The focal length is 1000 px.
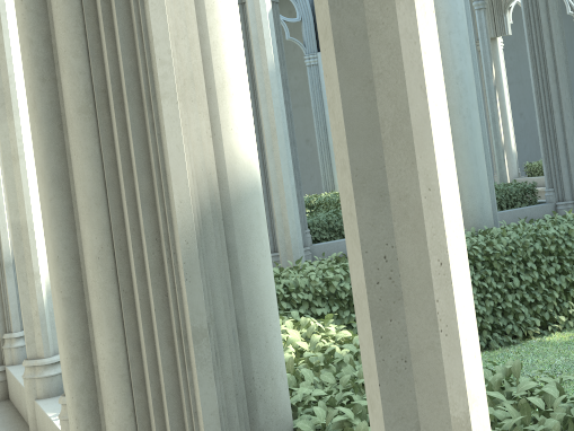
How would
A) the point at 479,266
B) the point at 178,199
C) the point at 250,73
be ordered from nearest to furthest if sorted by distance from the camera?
the point at 178,199 → the point at 479,266 → the point at 250,73

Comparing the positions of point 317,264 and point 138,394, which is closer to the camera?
point 138,394

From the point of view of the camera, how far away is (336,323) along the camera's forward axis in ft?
23.7

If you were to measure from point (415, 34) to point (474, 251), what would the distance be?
6.22m

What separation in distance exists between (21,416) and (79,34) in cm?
418

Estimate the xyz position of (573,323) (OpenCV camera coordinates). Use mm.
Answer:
(2338, 886, 8075)

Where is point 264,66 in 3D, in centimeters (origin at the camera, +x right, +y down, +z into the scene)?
(-18, -121, 813)

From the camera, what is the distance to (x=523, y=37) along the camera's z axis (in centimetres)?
2946

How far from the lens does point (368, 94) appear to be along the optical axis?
1.53 metres

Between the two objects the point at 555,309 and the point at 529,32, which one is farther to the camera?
the point at 529,32

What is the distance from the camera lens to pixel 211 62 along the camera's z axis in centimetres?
308

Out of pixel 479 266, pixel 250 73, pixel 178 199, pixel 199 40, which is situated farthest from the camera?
pixel 250 73

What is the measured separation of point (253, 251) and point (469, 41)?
610cm

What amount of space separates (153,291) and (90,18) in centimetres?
80

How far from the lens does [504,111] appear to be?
23.9m

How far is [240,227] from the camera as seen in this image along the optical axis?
3112mm

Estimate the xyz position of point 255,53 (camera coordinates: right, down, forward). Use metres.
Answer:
(-0.26, -1.32, 8.14)

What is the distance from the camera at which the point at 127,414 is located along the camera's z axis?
9.77ft

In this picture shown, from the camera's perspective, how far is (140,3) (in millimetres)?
2818

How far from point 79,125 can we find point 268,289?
766 mm

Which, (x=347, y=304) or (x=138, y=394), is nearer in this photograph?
(x=138, y=394)

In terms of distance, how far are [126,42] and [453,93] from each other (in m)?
5.96

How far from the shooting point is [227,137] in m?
3.09
